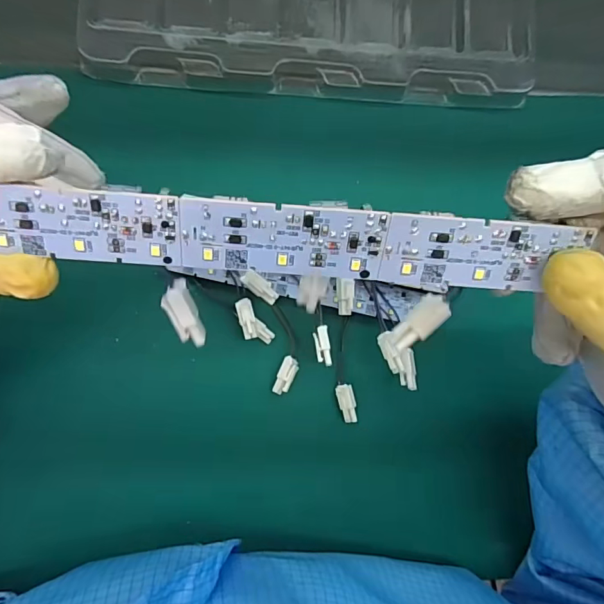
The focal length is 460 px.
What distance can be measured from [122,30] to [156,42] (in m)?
0.025

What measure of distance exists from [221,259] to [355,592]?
20.2cm

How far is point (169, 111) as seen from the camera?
0.376 meters

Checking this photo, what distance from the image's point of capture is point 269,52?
30.4 cm

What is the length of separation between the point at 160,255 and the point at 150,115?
27.5cm

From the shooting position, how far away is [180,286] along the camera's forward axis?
168mm

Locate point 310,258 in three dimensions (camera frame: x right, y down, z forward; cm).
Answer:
(0.3, -1.4, 14.8)

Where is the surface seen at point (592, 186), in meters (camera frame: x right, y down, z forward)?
(0.083, -0.033, 0.135)

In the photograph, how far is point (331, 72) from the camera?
0.310 metres

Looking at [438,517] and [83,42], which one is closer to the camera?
[83,42]

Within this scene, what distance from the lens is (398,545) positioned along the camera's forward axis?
346mm

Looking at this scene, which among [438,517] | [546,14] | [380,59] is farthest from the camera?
[546,14]

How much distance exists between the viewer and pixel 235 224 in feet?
0.459

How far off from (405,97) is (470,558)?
33.3 cm

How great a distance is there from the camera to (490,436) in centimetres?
35.1

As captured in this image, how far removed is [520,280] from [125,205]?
0.128m

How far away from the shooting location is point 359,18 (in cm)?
32.8

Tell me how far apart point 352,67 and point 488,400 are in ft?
0.846

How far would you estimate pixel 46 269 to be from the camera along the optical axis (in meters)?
0.143

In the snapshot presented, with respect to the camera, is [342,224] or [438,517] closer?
[342,224]

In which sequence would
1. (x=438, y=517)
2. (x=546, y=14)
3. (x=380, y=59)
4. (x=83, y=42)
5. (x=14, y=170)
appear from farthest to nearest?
(x=546, y=14), (x=438, y=517), (x=380, y=59), (x=83, y=42), (x=14, y=170)

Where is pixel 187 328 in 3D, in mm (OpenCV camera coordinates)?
(-44, 10, 175)
